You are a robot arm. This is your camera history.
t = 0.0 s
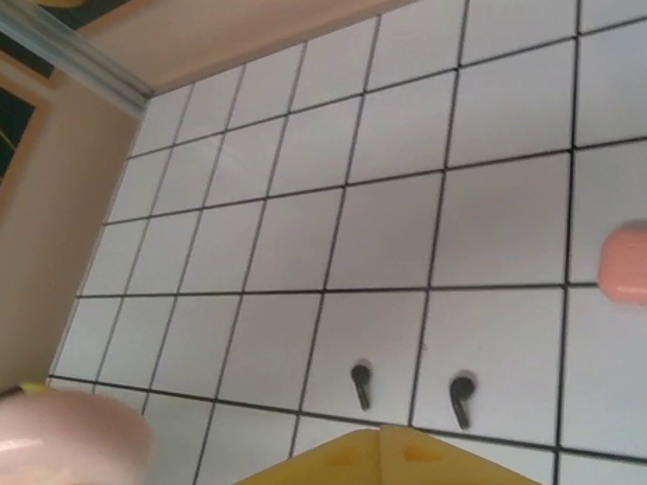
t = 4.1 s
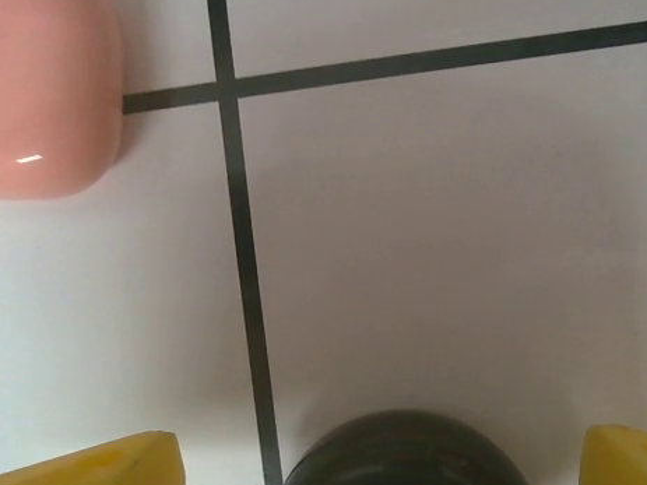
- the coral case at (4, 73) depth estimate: 99mm.
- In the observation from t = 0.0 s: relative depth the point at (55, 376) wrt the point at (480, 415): 339mm.
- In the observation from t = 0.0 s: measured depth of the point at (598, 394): 302mm.
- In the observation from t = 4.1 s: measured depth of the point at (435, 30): 105mm.
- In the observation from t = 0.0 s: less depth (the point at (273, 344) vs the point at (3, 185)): The point at (273, 344).
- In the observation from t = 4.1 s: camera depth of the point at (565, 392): 102mm.
